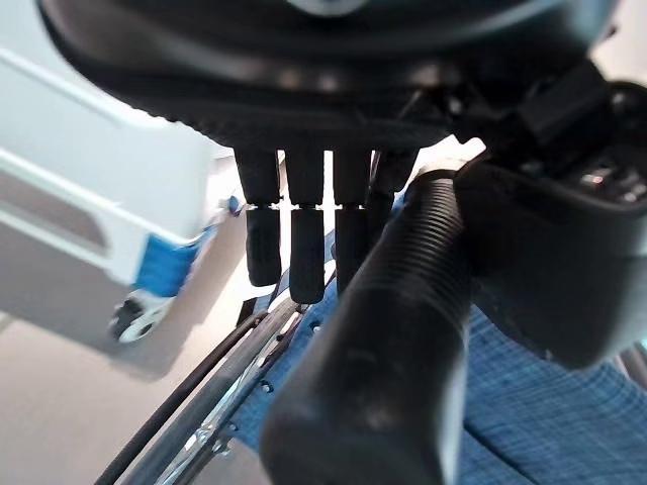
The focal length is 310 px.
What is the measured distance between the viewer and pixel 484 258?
0.060 meters

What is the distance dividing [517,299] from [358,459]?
0.039 m

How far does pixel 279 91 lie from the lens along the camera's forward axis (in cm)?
5.2

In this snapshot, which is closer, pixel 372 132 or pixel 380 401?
pixel 380 401

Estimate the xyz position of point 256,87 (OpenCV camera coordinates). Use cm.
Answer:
(-1.4, -2.8, 5.2)

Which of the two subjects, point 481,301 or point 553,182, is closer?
point 553,182

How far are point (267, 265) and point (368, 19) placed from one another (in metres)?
0.100

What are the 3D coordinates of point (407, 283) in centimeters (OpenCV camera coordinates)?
(1.3, 0.5, 5.6)

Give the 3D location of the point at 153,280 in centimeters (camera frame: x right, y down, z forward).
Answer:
(-25.7, 3.7, 42.6)

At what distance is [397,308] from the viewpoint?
53 mm

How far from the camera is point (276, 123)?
62mm

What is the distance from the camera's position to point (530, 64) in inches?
1.76

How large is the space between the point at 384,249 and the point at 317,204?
0.067 m

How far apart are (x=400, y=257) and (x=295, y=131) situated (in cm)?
3.5

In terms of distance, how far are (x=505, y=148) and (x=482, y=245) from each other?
0.059ft

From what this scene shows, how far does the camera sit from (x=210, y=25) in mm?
42

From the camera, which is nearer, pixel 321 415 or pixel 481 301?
pixel 321 415

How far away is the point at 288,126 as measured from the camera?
0.063m

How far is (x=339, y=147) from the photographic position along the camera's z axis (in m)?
0.076

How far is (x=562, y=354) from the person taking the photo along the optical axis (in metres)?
0.054

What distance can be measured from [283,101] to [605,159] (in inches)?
2.05
